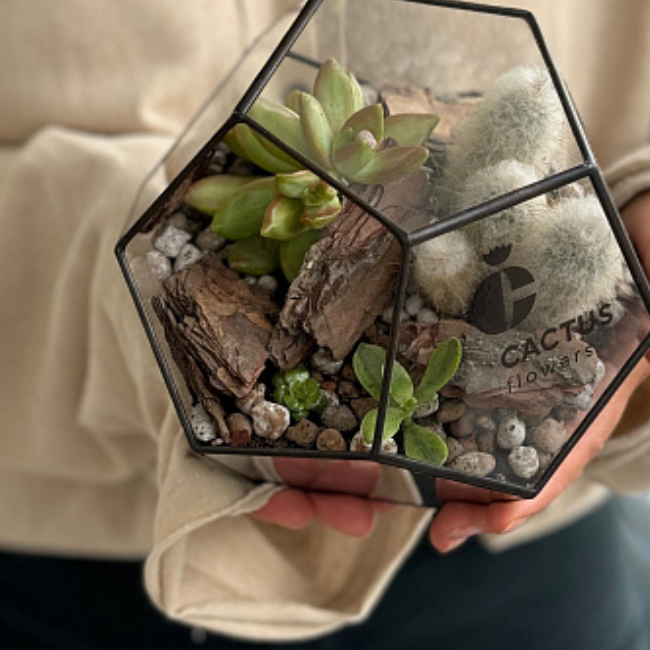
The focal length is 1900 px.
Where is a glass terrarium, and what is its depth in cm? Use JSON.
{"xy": [392, 249], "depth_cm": 68.6}
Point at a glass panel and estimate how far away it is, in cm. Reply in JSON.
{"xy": [423, 100], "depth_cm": 74.3}
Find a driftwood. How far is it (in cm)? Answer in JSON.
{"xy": [349, 275], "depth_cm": 69.2}
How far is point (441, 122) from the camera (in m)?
0.72
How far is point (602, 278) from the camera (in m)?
0.71
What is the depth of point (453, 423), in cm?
71.3
